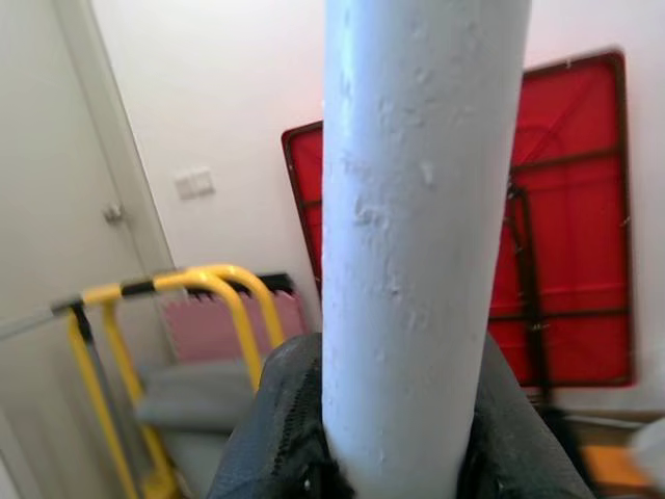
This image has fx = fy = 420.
**Question:** Compute the depth of the spot at pixel (x=360, y=422) in camera coordinates. I need it in millimeters.
**Answer:** 61 millimeters

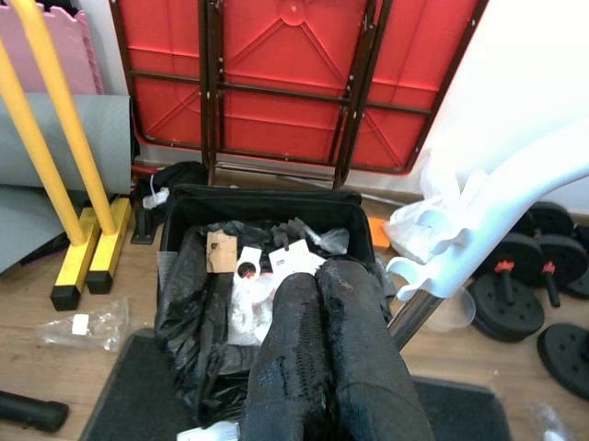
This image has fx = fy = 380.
**Question:** Compute the depth of the spot at pixel (x=290, y=27) in camera coordinates. I need it in millimeters.
**Answer:** 880 millimeters

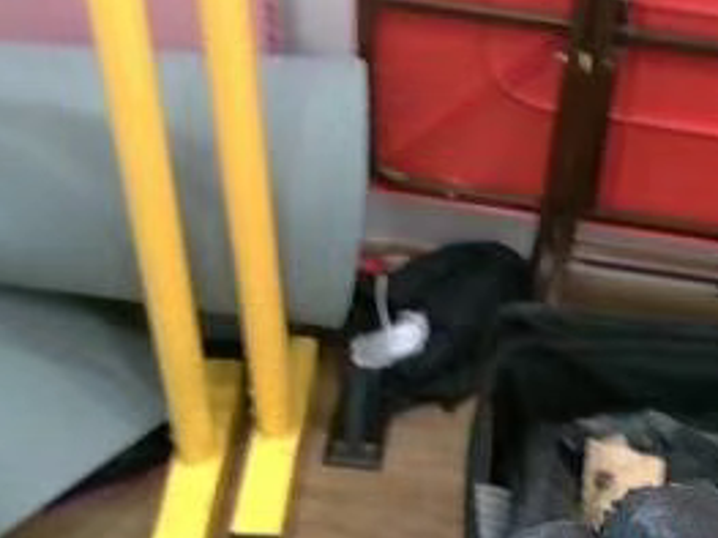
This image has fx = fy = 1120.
**Question:** Compute the depth of the spot at pixel (x=326, y=53) in camera coordinates. I need it in millimeters.
**Answer:** 1216 millimeters

